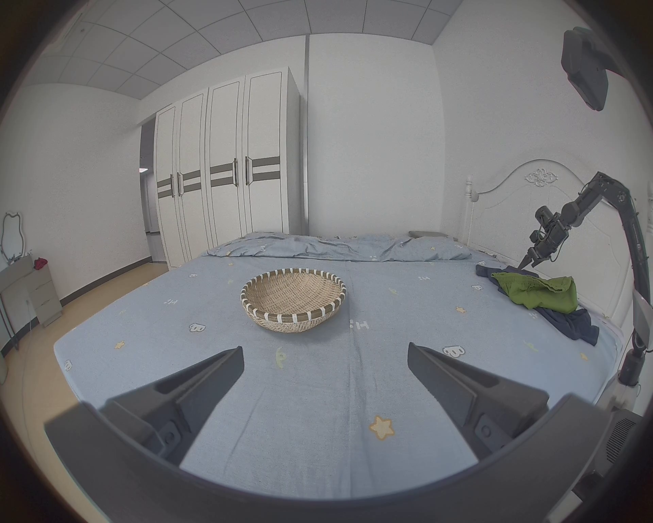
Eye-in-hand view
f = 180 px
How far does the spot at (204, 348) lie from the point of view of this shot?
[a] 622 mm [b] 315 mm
b
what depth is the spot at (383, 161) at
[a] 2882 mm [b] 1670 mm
b
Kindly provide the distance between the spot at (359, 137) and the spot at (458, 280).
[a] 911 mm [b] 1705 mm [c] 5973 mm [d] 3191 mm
b
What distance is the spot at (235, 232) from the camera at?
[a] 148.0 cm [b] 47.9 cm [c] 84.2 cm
a
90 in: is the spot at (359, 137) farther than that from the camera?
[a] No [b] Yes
a
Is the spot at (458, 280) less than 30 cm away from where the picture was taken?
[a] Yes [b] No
b
